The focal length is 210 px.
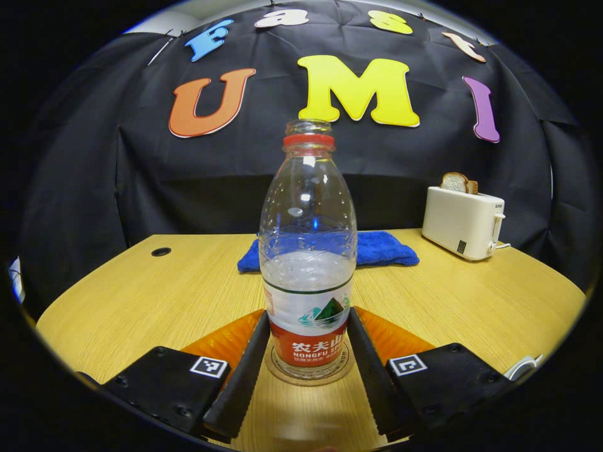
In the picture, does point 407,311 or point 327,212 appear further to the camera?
point 407,311

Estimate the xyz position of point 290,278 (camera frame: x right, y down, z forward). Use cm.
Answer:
(-0.6, 3.0, 9.8)

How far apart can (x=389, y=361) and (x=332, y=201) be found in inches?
3.58

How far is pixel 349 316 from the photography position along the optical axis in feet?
0.41

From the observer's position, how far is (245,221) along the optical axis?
1.692 ft

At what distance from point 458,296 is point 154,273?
20.16 inches

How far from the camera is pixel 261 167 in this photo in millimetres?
467

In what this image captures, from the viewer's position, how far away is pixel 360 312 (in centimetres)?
12.7

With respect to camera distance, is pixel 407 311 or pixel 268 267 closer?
pixel 268 267

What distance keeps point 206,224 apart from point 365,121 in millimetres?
527

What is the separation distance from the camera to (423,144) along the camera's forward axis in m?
0.43

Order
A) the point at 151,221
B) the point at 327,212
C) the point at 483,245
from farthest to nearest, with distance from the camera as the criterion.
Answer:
1. the point at 151,221
2. the point at 483,245
3. the point at 327,212

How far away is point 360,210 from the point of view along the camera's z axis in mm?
490

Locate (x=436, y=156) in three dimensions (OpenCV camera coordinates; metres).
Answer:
(0.372, -0.223, 0.440)

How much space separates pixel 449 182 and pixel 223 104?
0.64 meters

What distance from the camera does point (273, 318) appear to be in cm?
11.2

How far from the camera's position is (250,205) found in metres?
0.50
